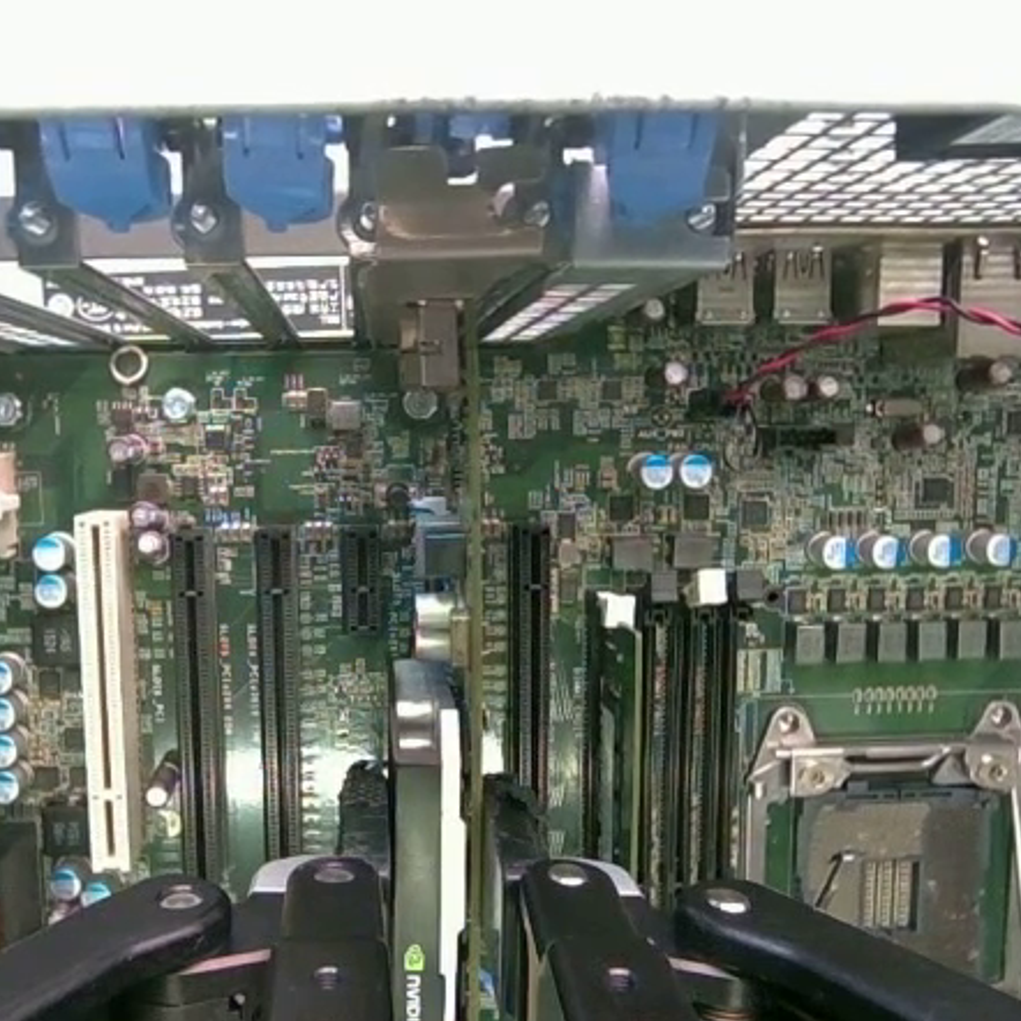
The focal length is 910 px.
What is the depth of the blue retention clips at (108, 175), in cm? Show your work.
Real size ≈ 1.3 cm
Edge pixels: (49, 175), (167, 175)
Apparent size = 167 − 49 = 118 px
Distance = focal length × real size / apparent size = 910 × 1.3 / 118 = 10.0 cm
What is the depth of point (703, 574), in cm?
20.9
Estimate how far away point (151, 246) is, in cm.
11.2
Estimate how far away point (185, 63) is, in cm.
7.0
